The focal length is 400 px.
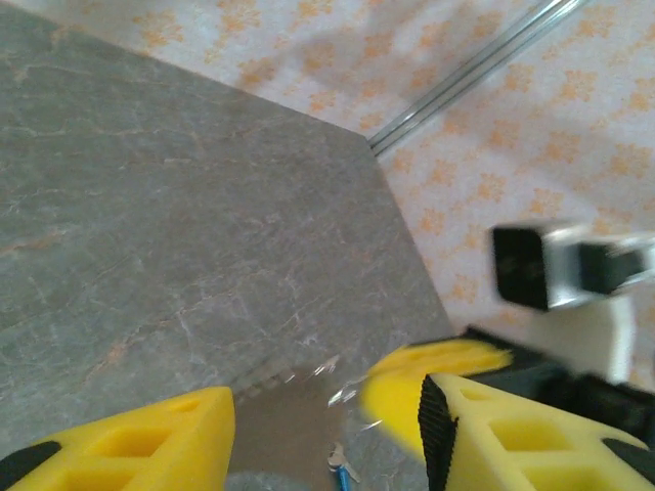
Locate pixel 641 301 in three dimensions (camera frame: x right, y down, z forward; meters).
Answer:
(0.457, 0.079, 0.572)

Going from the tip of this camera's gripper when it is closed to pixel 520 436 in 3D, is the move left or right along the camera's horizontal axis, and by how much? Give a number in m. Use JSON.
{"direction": "right", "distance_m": 0.034}

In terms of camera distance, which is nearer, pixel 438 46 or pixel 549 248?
pixel 549 248

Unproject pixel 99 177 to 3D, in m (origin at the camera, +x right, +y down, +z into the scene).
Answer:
(-0.199, -0.062, 0.357)

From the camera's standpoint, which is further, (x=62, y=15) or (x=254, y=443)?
(x=62, y=15)

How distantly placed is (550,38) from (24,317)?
78.9 centimetres

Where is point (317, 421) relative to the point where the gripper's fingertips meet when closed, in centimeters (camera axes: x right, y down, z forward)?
(-0.6, 14.2, 30.9)

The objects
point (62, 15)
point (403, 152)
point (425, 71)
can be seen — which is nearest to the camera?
point (62, 15)

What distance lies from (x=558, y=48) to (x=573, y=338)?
0.637m

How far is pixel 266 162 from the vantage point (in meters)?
0.544

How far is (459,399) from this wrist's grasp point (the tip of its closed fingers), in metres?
0.030

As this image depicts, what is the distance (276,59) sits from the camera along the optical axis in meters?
0.558

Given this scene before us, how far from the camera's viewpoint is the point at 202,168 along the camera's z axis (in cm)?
45.3

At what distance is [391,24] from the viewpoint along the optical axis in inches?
22.49

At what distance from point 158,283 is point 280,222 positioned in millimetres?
192

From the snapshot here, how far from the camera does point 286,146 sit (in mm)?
595

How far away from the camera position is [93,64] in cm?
41.0

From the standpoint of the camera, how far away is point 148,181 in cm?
39.3

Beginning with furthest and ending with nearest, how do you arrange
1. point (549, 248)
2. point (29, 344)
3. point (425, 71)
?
point (425, 71) > point (29, 344) > point (549, 248)

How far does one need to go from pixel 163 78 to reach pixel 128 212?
20.5cm

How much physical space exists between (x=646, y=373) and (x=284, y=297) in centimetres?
53.2

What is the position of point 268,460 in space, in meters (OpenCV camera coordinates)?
(-0.047, 0.185, 0.346)

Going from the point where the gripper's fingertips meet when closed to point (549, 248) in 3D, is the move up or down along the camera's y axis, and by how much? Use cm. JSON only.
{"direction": "up", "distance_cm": 3.4}

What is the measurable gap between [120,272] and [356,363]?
0.285 metres

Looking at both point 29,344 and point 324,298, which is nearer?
point 29,344

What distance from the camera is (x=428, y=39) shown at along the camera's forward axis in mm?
625

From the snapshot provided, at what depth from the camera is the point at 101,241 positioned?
1.086ft
